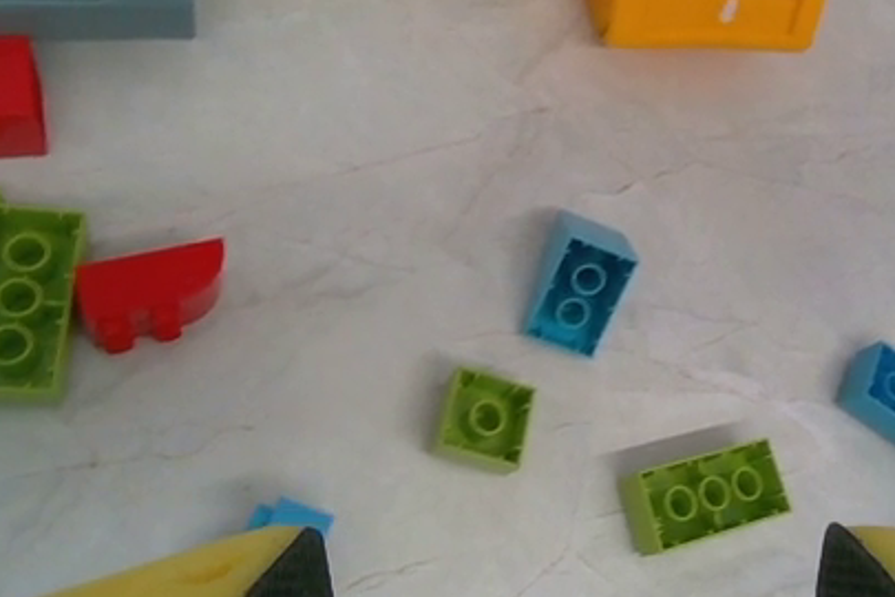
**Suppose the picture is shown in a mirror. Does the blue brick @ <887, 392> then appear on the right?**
no

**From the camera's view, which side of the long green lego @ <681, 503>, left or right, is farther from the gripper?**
right

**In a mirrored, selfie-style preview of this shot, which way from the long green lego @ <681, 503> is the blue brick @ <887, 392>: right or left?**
left

